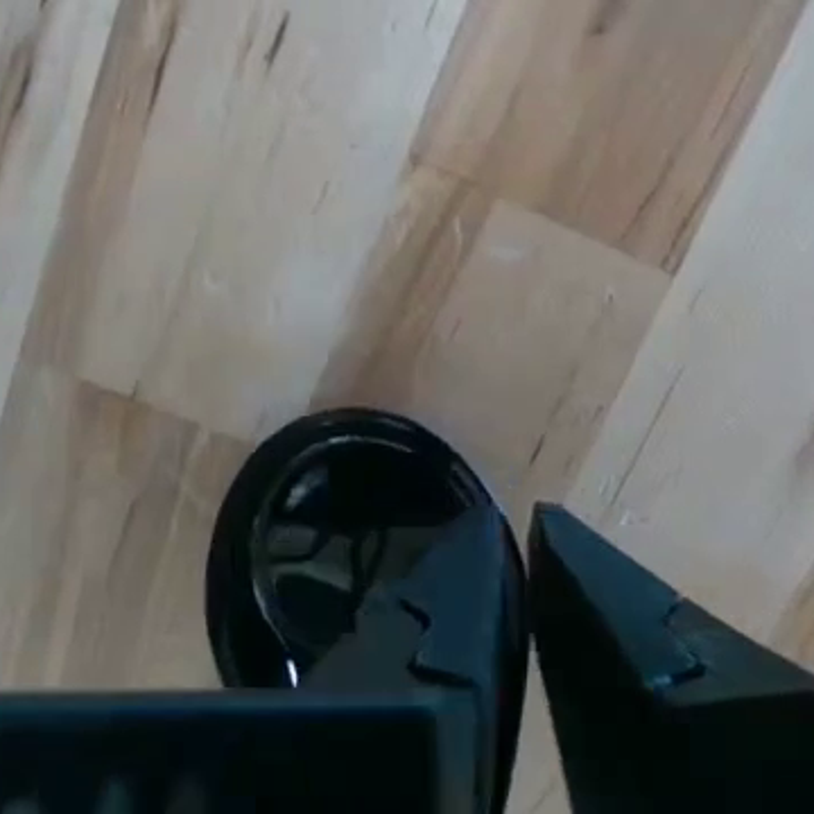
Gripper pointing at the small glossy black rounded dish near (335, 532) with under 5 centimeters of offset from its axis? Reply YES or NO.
YES
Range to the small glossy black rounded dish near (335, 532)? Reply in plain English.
The camera sees the small glossy black rounded dish near (335, 532) at a depth of 11 centimeters.
